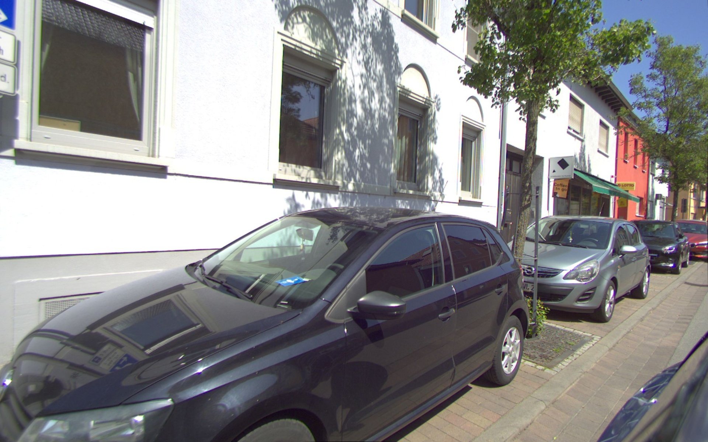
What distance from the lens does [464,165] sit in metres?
9.56

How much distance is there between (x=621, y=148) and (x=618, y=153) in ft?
1.09

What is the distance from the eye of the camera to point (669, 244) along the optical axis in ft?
33.8

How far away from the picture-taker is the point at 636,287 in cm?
678

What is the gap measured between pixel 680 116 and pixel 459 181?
34.3ft

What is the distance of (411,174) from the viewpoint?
7751 mm

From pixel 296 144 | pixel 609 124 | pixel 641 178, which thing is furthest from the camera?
pixel 641 178

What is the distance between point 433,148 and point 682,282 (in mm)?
7078

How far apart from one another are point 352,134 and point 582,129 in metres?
13.5

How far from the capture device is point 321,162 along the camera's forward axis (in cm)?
582

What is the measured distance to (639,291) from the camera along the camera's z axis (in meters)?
6.83

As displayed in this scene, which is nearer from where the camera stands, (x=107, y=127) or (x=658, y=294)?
(x=107, y=127)

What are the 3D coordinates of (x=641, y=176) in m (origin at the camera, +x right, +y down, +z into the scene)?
(18.20, -2.40, 22.78)

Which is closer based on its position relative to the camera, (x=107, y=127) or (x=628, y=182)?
(x=107, y=127)

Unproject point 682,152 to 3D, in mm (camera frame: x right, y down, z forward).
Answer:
(12386, -2294, 13621)

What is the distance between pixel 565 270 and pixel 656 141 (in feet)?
40.6

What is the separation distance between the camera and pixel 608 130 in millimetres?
18275

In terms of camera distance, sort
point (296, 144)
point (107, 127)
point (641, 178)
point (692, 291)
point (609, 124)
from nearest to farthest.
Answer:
point (107, 127), point (296, 144), point (692, 291), point (609, 124), point (641, 178)

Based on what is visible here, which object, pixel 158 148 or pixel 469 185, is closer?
pixel 158 148

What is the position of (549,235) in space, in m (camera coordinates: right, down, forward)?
(4.02, 0.37, 7.33)

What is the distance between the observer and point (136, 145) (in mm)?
3933

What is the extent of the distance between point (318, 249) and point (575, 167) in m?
11.5

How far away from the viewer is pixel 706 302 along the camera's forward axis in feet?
22.5
